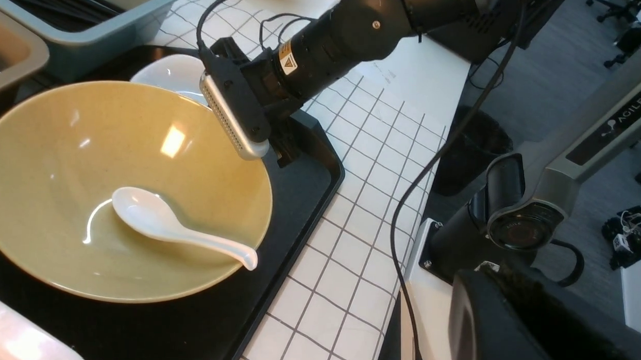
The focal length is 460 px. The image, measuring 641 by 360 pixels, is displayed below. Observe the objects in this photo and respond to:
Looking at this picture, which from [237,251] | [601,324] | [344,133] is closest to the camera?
[601,324]

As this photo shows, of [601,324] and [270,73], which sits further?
[270,73]

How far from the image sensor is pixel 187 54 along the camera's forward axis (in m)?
0.606

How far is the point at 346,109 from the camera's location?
679mm

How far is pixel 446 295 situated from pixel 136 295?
0.336 meters

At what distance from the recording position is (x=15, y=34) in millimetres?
428

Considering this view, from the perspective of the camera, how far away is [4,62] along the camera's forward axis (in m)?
0.436

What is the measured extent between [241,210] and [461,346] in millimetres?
334

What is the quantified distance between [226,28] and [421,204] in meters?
0.382

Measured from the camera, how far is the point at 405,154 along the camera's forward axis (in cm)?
66.4

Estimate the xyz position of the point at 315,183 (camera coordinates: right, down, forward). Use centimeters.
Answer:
(-0.6, 0.4, 55.6)

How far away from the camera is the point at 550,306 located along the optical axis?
9.6 cm

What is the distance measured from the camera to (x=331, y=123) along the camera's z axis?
0.645 metres

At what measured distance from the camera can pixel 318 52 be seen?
378 mm

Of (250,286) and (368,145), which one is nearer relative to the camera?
(250,286)

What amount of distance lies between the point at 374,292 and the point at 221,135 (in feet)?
0.744

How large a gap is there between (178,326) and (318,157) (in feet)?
0.881

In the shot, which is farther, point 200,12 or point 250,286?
point 200,12

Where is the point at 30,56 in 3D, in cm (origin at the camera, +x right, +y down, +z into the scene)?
(-26.0, -11.1, 42.1)

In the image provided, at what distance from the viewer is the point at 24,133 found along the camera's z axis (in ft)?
1.216

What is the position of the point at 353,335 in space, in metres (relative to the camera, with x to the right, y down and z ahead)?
(0.032, 0.150, 0.449)

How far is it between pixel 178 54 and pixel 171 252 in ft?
0.905

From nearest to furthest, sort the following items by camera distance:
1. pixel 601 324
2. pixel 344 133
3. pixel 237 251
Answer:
1. pixel 601 324
2. pixel 237 251
3. pixel 344 133
